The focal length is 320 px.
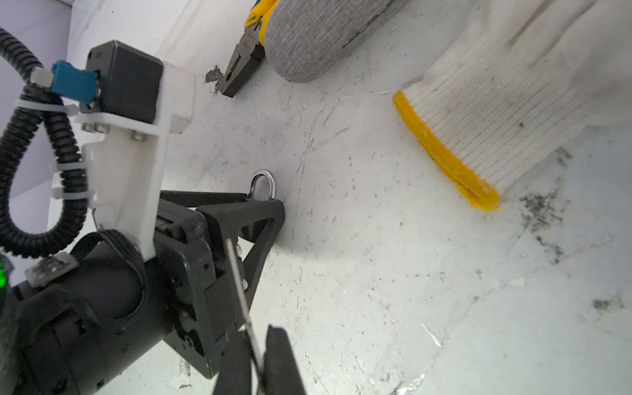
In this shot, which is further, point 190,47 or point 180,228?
point 190,47

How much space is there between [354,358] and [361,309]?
0.03m

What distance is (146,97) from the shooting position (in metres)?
0.13

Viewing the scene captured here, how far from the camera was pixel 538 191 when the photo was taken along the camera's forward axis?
15.9 centimetres

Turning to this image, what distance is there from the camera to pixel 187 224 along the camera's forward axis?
150 mm

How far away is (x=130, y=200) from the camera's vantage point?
0.14m

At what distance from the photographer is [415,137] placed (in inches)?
7.34

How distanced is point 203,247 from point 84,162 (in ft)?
0.21

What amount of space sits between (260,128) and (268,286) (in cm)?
11.3

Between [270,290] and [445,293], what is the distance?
11.4 centimetres

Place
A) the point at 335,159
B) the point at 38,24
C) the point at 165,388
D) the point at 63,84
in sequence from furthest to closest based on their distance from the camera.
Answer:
1. the point at 38,24
2. the point at 165,388
3. the point at 335,159
4. the point at 63,84

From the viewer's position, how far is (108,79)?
118 mm

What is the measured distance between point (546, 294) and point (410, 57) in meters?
0.12

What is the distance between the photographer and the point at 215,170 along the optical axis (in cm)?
27.8

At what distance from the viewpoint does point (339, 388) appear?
8.13 inches

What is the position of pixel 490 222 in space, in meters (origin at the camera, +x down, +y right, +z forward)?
(0.009, 0.077, 0.168)

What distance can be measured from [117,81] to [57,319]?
0.10 metres

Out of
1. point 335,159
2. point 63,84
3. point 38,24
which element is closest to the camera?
point 63,84

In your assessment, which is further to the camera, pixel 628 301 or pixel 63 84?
pixel 628 301

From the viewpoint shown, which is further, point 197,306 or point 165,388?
point 165,388

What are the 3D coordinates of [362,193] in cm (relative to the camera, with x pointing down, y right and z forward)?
(-0.3, 2.5, 20.3)

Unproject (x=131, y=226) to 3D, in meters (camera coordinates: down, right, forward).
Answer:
(0.013, -0.090, 0.144)

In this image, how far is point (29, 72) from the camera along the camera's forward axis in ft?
0.36
